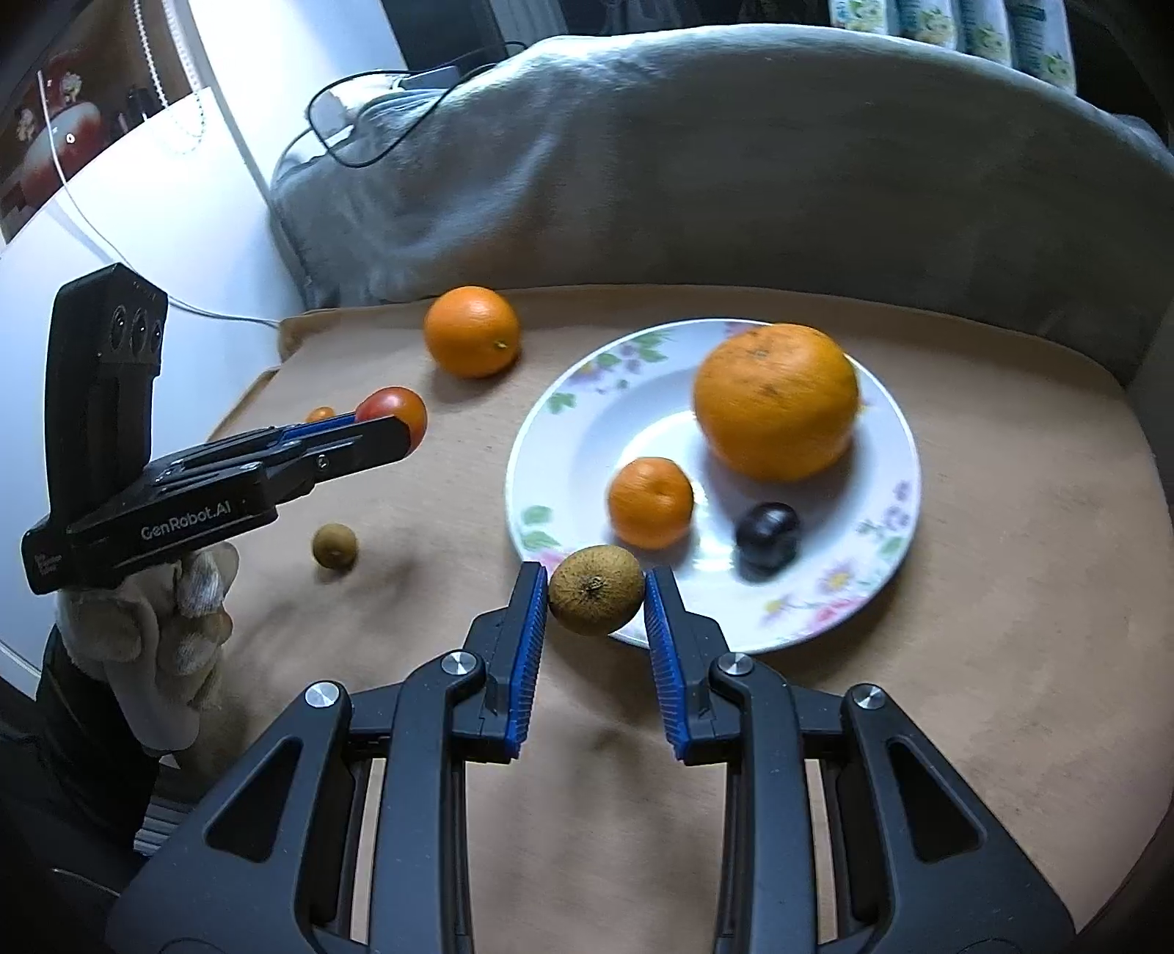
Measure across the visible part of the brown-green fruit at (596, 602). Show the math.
Actual span ≈ 2.5 cm
Endpoints: (596, 546), (596, 635)
Apparent span = 635 − 546 = 89 px
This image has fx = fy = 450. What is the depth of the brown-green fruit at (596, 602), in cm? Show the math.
Depth = focal length × actual span ÷ apparent span = 450 × 2.5 ÷ 89 = 12.6 cm
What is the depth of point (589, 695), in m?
0.16
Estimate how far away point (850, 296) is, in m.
0.24
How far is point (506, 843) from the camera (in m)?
0.12
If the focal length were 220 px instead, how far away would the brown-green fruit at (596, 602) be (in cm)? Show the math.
Depth = focal length × actual span ÷ apparent span = 220 × 2.5 ÷ 89 = 6.2 cm
